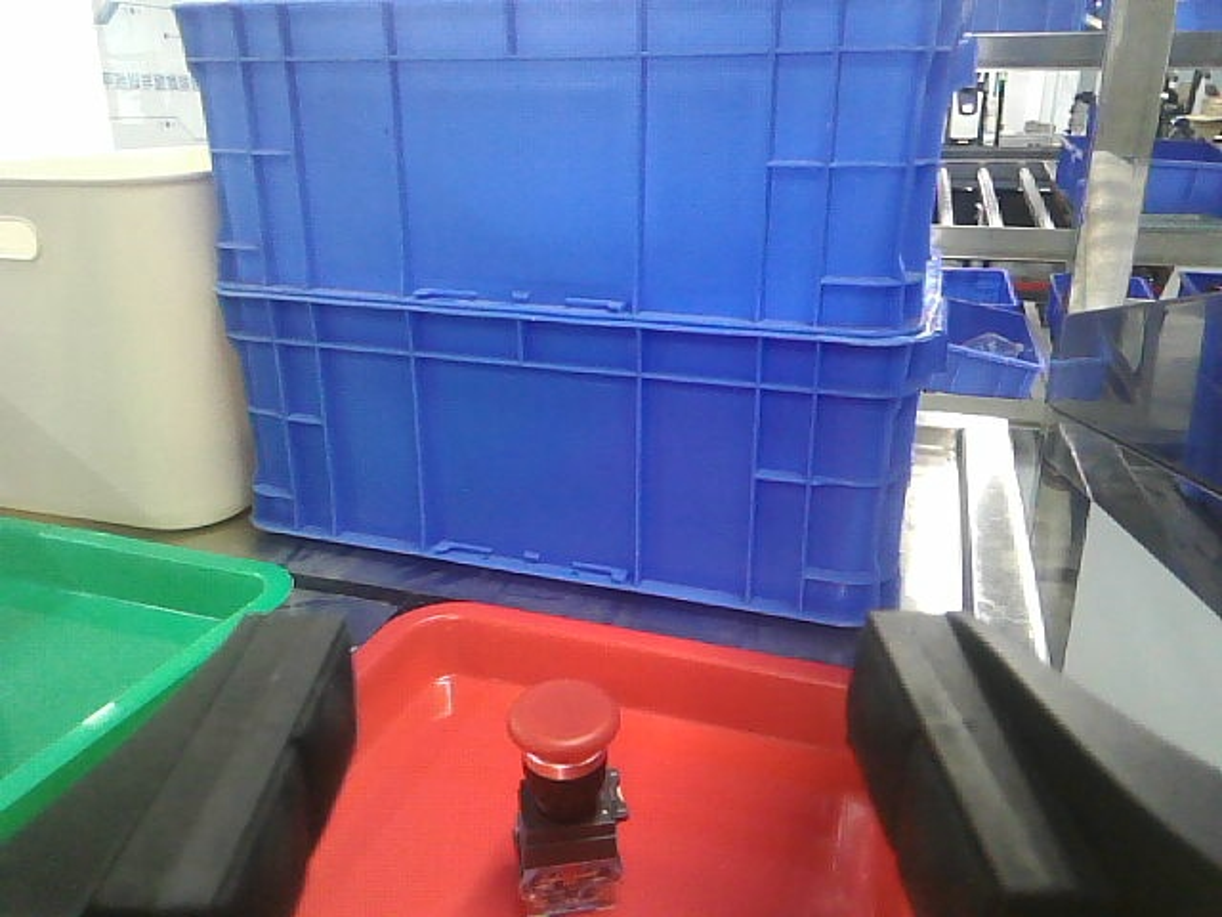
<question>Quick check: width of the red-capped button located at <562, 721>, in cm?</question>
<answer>3.7 cm.</answer>
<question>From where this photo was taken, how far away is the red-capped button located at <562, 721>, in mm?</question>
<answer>315 mm.</answer>
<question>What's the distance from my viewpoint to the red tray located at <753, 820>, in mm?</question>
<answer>375 mm.</answer>
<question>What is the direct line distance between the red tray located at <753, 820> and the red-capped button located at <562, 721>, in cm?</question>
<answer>11.0 cm.</answer>
